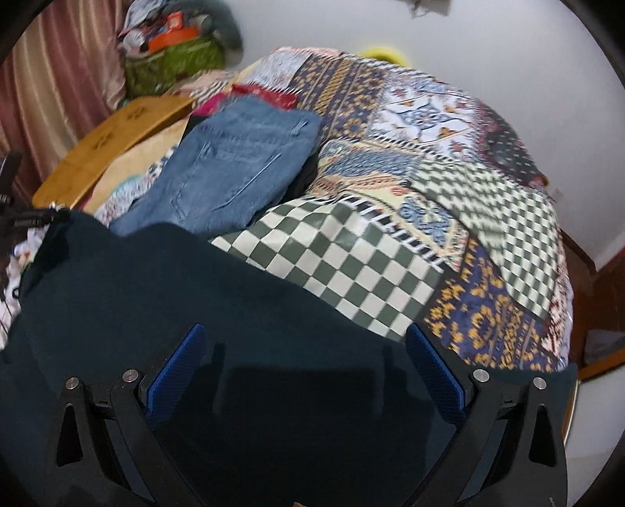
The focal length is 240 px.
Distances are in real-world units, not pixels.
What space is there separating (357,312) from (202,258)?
0.119 m

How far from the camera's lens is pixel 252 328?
14.3cm

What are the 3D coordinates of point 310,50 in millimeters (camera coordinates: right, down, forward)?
(13, -514, 432)

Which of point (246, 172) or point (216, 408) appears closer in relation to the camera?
point (216, 408)

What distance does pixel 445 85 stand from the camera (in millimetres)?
375

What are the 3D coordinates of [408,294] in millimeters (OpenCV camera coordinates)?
(81, 28, 175)

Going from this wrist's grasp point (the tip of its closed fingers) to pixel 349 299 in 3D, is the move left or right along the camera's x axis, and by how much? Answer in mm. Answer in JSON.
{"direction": "right", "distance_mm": 32}

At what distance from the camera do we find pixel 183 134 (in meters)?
0.360

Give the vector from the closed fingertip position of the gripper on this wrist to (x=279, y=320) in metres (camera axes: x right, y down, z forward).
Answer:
(-0.017, 0.003, 0.020)

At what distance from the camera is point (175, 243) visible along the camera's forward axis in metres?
0.164

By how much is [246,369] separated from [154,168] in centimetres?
38.0

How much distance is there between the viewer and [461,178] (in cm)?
23.8

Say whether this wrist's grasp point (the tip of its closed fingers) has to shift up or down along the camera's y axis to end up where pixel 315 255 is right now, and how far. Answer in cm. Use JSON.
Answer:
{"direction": "up", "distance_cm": 3.9}

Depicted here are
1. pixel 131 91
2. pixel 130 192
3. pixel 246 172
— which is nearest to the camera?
pixel 246 172

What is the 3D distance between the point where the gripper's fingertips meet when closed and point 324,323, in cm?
2.7

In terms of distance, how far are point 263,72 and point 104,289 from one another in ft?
1.743

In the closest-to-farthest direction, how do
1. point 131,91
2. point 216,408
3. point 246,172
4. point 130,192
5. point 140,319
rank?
point 216,408 < point 140,319 < point 246,172 < point 130,192 < point 131,91

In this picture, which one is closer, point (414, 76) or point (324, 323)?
point (324, 323)

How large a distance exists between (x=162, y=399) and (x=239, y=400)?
0.057 m

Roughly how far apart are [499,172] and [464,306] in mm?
273

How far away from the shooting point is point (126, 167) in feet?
1.048

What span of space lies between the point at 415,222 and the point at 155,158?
422 mm

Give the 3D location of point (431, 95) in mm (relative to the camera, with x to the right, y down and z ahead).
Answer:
(270, -346, 374)

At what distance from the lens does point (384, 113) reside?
0.385 metres

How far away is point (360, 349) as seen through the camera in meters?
0.141

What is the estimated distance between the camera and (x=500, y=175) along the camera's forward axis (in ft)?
0.902
